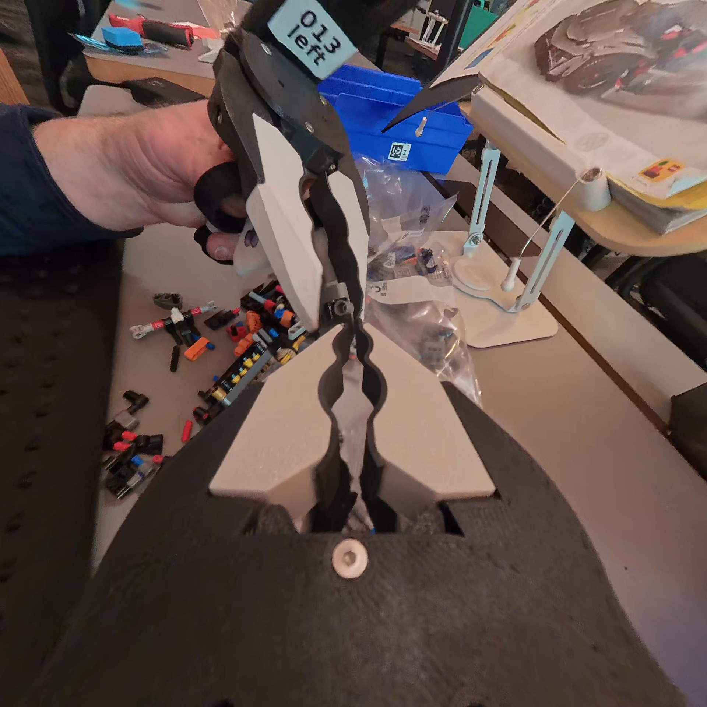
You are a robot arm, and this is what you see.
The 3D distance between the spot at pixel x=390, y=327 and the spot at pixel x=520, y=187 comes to 2.379 m.
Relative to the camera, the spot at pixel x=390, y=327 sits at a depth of 0.322 m.
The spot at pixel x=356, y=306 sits 0.152 m from the camera.
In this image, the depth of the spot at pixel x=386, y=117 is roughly 0.514 m.
